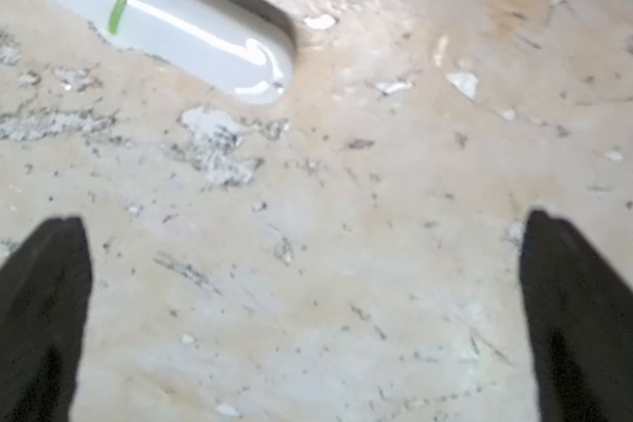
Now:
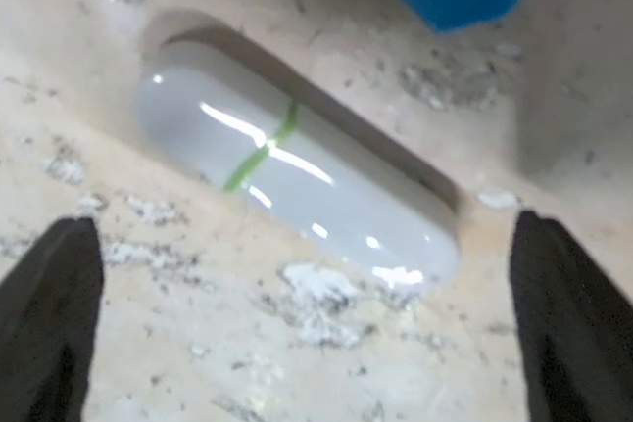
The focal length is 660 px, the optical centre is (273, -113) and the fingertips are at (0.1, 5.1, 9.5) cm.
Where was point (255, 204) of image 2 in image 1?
[146, 58]
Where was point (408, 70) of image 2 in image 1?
out of view
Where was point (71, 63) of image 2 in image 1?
out of view
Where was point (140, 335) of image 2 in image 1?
[87, 201]
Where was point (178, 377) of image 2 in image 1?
[124, 239]
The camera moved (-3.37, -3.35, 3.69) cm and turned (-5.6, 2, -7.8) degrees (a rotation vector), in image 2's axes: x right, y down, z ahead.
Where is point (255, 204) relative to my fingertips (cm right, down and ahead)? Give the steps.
Same point in image 1: (146, 58)
Lens distortion: small
With the camera's turn undone = (146, 58) rotated by (5.6, -2, 7.8) degrees = (107, -28)
Shift in y = -28 − 204 = -232 px
Pixels from centre = -28 − (-113) = 85 px
Depth = (focal length × move down − pixels from centre × move ahead) / shift = (660 × (-3.35) − 85 × 3.69) / (-232) = (-2211 − 313.65) / (-232) = -2524.65 / (-232) = 10.9 cm
Right of the camera ≈ -0.3 cm
Down from the camera ≈ 4.9 cm
From the fingertips = (right, down, depth) − fingertips = (-0.3, 4.9, 10.9) − (0.1, 5.1, 9.5) = (-0.4, -0.2, 1.4) cm
Between the fingers? maybe
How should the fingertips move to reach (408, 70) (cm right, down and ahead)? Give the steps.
Same point in image 1: out of view, so can't triangulate
Depth ≈ 9.7 cm
Right of the camera ≈ 2.0 cm
Down from the camera ≈ 2.5 cm
From the fingertips = (right, down, depth) − fingertips = (2.0, 2.5, 9.7) − (0.1, 5.1, 9.5) = (1.9, -2.6, 0.2) cm
Between the fingers? no
